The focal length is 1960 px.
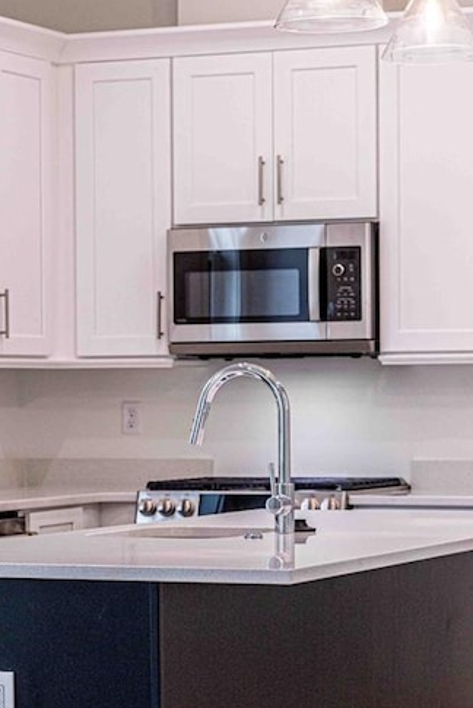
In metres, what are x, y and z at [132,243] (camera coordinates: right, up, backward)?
(-0.35, 0.37, -6.63)

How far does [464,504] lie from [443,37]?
2.15 metres

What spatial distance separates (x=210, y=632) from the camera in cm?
375

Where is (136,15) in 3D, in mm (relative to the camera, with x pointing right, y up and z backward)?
(-357, 1205, -7031)

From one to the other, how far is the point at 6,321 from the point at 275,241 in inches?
35.9

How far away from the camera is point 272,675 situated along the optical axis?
157 inches

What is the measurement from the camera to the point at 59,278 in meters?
6.69

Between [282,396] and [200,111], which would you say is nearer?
[282,396]

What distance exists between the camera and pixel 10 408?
7151mm

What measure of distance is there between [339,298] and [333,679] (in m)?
2.23

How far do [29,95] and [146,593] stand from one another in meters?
3.29

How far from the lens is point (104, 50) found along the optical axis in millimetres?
6657

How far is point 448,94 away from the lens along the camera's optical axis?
20.6ft

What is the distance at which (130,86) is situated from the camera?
6.63m

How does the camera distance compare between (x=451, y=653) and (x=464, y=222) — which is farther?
(x=464, y=222)

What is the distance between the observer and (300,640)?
4.11 metres

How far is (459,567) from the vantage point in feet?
16.3

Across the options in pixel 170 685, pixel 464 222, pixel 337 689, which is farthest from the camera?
pixel 464 222

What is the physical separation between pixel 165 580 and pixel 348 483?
292cm

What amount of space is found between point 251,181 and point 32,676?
3076 millimetres

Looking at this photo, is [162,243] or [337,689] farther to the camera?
[162,243]

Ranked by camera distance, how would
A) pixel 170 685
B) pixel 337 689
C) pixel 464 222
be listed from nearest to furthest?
pixel 170 685 → pixel 337 689 → pixel 464 222

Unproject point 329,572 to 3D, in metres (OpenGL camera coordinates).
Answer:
(0.17, -0.39, -3.52)
